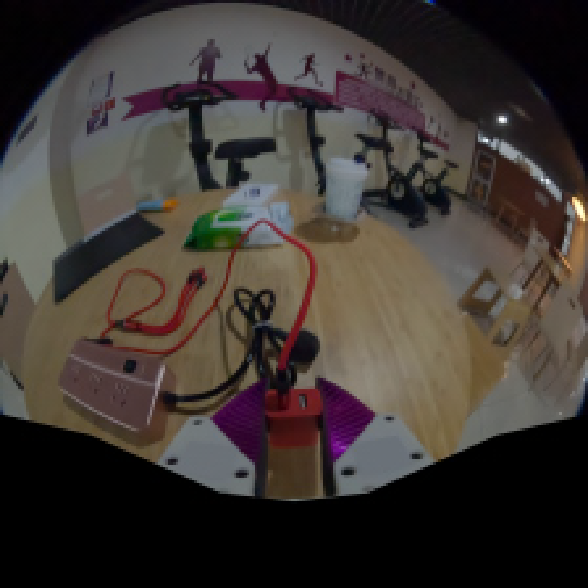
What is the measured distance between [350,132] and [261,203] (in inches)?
106.40

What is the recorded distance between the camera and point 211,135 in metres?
1.536

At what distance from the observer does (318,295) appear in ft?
1.063

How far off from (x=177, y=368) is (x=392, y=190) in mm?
3305

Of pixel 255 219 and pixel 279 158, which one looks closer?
pixel 255 219

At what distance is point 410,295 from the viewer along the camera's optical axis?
33.7cm

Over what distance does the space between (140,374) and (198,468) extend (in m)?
0.157

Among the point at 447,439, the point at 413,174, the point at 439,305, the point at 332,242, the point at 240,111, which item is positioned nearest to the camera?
the point at 447,439

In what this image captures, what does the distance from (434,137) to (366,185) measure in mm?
2825

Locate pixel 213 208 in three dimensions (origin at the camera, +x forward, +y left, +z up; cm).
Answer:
(55.3, 21.3, 22.3)

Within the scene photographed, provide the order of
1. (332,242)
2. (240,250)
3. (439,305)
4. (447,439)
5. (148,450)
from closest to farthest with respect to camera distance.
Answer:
(148,450) → (447,439) → (439,305) → (240,250) → (332,242)

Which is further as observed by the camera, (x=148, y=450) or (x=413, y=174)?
(x=413, y=174)

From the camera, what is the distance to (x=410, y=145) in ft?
10.402

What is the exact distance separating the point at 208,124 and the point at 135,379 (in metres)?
2.071

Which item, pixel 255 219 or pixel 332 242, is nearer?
pixel 255 219

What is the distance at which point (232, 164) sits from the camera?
3.288ft

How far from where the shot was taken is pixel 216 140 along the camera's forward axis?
1599 mm

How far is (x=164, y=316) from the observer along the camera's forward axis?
275 millimetres

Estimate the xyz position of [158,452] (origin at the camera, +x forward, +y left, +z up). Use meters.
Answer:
(0.145, 0.128, -0.151)

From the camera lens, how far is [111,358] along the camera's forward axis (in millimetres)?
179

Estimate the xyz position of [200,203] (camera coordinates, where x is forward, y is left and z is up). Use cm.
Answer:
(58.8, 26.9, 25.9)

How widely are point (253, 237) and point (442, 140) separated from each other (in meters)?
6.264

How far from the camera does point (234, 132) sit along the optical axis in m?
1.641
